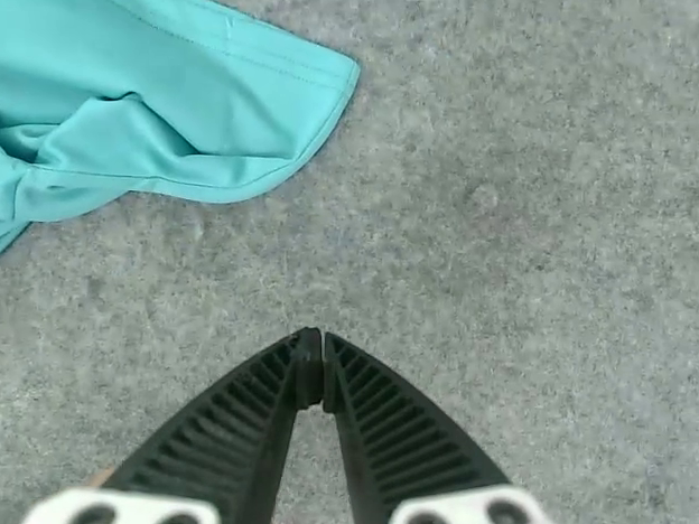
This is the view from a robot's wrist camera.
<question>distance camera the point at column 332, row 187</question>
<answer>26.7 cm</answer>
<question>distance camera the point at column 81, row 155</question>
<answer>21.3 cm</answer>
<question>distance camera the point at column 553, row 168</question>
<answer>28.3 cm</answer>
